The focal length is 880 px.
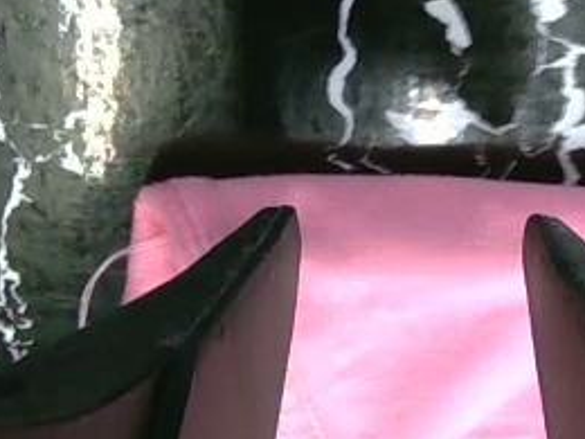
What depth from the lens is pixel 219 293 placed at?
4.27 inches

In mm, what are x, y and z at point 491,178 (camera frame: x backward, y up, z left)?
(-168, 8, -39)

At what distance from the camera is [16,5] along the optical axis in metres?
0.150

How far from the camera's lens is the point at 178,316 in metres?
0.101

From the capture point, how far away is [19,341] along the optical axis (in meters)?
0.193

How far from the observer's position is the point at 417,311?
6.73 inches

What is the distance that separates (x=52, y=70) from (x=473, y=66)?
7.4 centimetres

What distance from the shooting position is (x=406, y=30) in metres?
0.150

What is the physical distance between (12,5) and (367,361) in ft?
0.304

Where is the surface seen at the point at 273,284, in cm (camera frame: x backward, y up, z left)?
(-13.1, -0.9, 0.2)

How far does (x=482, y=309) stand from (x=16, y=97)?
94 millimetres

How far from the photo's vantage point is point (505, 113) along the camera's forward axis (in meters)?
0.160

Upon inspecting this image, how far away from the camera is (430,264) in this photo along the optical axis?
164 mm

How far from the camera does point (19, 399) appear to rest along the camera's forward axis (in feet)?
0.251

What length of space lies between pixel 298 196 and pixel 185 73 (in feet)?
0.099

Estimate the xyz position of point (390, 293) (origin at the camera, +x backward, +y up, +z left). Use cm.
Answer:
(-16.8, -1.4, -1.9)
